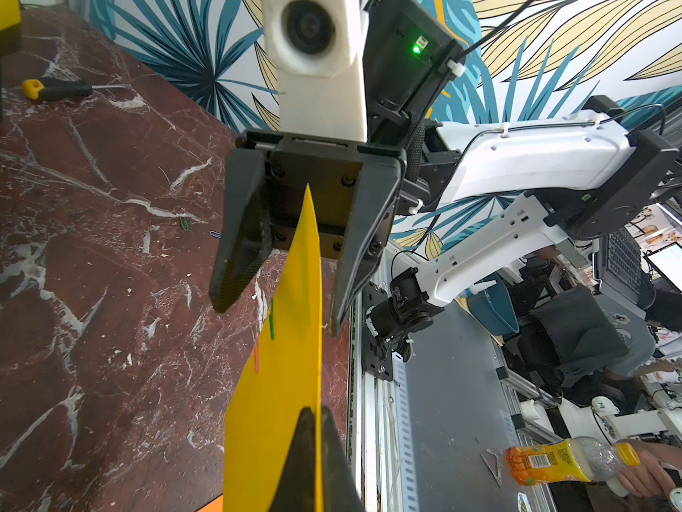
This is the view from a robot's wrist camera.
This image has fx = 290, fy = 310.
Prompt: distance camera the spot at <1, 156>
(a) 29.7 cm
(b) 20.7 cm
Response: a

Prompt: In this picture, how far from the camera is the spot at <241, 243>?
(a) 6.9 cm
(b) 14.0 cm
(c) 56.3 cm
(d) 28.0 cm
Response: b

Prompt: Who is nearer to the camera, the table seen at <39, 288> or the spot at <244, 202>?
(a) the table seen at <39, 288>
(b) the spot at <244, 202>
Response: b

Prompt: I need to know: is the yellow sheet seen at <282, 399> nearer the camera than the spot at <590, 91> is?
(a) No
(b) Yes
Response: b

